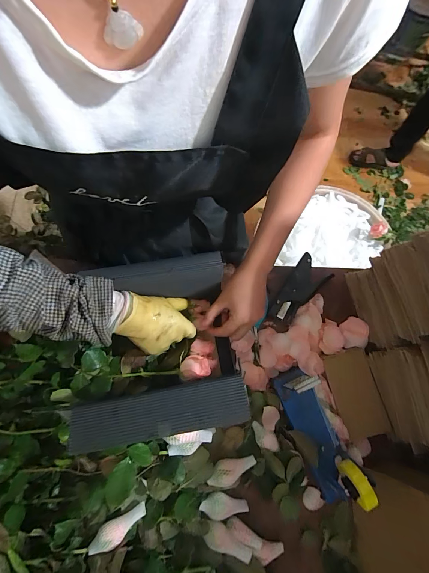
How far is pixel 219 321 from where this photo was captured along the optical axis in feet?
1.650

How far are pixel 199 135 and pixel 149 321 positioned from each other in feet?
0.882

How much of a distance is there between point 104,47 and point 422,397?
542 millimetres

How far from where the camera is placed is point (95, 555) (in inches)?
14.91

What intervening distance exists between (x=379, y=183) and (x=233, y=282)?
1627 mm

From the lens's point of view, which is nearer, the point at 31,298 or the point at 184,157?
the point at 184,157

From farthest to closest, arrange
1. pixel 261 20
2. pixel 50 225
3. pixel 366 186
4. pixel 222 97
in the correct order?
pixel 366 186, pixel 50 225, pixel 222 97, pixel 261 20

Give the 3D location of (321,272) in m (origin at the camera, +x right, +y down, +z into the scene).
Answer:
(0.217, -0.028, 0.572)

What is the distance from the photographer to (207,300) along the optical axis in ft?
1.749

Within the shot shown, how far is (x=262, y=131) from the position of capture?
0.223 meters

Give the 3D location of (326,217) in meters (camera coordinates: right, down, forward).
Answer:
(0.451, -0.276, 1.135)

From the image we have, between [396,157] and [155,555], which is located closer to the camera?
[155,555]

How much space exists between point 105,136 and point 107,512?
19.09 inches

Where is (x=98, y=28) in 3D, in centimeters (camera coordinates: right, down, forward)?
(-7.0, -15.6, 17.1)

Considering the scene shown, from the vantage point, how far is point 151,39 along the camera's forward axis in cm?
18.3

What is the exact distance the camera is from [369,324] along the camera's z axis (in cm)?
53.8

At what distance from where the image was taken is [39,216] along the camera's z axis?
5.020ft

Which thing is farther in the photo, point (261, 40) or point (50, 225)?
point (50, 225)

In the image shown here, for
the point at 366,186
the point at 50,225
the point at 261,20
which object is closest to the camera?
the point at 261,20

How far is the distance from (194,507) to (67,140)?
1.585 feet

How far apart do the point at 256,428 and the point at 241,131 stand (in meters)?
0.452

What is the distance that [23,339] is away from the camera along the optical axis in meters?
0.496

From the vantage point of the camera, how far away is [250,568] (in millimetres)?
414
